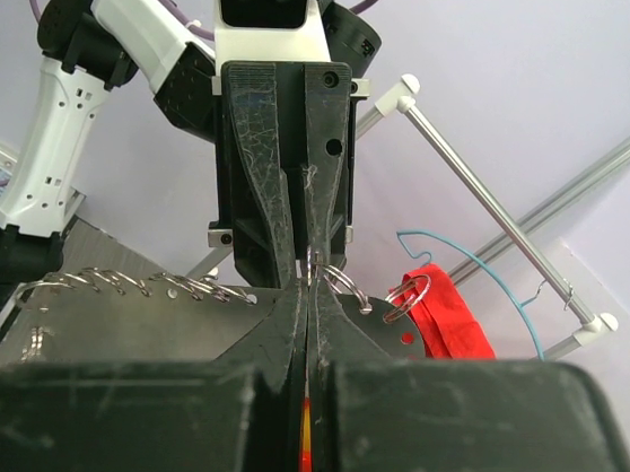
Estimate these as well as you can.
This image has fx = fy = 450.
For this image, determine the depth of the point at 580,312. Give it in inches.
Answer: 26.1 inches
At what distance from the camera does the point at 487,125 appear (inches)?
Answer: 32.7 inches
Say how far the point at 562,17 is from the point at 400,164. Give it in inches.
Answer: 14.2 inches
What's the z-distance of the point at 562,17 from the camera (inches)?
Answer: 28.9 inches
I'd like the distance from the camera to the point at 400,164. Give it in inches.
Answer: 34.0 inches
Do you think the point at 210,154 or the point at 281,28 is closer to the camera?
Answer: the point at 281,28
